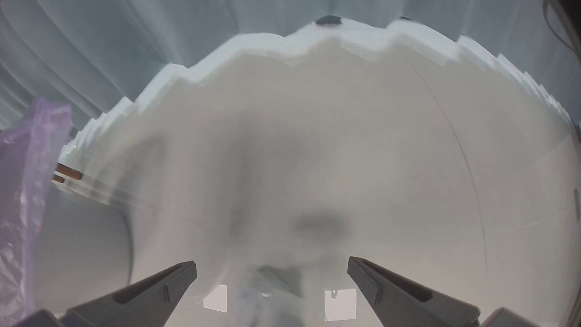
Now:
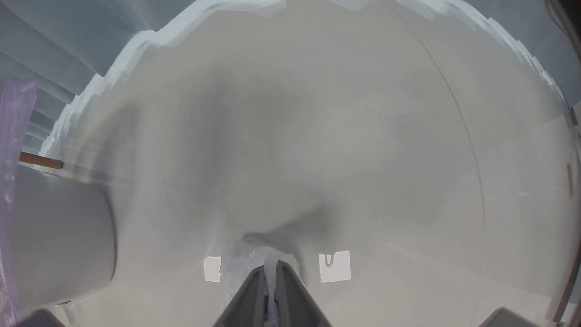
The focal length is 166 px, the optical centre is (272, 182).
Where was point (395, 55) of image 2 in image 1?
[401, 101]
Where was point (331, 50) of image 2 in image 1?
[342, 99]
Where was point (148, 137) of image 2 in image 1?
[172, 168]
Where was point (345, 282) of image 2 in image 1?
[349, 321]
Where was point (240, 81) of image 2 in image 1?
[260, 126]
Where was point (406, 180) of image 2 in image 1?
[411, 223]
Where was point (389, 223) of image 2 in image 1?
[393, 263]
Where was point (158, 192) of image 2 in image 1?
[177, 221]
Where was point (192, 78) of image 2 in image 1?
[217, 119]
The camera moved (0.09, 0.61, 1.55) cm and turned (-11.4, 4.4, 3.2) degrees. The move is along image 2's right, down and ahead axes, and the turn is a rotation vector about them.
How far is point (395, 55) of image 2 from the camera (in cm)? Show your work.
In image 1: (401, 101)
Lens distortion: too large to triangulate
Estimated depth ~ 13.9 cm
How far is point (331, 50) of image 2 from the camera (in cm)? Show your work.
In image 1: (342, 99)
Lens distortion: too large to triangulate
Estimated depth ~ 15.7 cm
